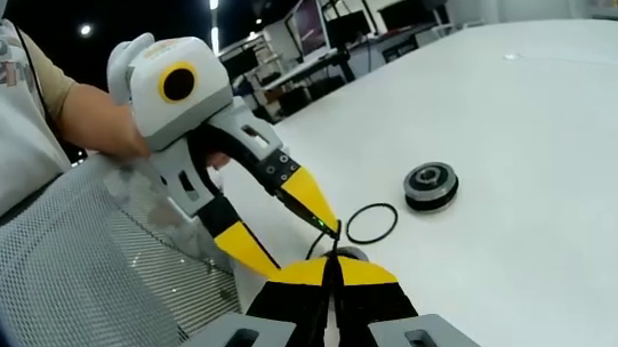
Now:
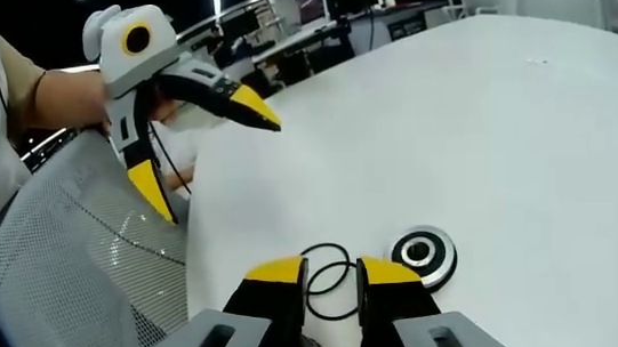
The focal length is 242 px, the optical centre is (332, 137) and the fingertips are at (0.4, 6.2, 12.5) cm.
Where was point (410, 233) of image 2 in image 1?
[420, 168]
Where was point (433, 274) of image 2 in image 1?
[440, 187]
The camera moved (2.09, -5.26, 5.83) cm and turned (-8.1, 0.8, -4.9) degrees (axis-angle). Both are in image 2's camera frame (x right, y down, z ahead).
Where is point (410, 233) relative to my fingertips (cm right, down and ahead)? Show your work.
In image 1: (420, 168)
Lens distortion: small
Without the rotation = (420, 168) rotated by (8.1, -0.8, 4.9) degrees = (414, 141)
Disparity in y = 141 - 233 = -92 px
Pixels from centre = 141 - 137 = 4 px
Depth = (focal length * move down - pixels from centre * move ahead) / disparity = (242 * (-5.26) - 4 * 5.83) / (-92) = (-1272.92 - 23.32) / (-92) = -1296.24 / (-92) = 14.1 cm
Right of the camera ~ 5.0 cm
Down from the camera ~ 6.2 cm
Offset = (right, down, depth) - fingertips = (5.0, 6.2, 14.1) - (0.4, 6.2, 12.5) = (4.6, 0.0, 1.6) cm
Between the fingers? maybe
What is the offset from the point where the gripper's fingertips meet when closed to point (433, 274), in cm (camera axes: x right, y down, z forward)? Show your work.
In image 1: (440, 187)
Lens distortion: too large to triangulate
Depth ~ 10.4 cm
Right of the camera ~ 5.3 cm
Down from the camera ~ 7.2 cm
Offset = (right, down, depth) - fingertips = (5.3, 7.2, 10.4) - (0.4, 6.2, 12.5) = (4.9, 1.0, -2.1) cm
Between the fingers? maybe
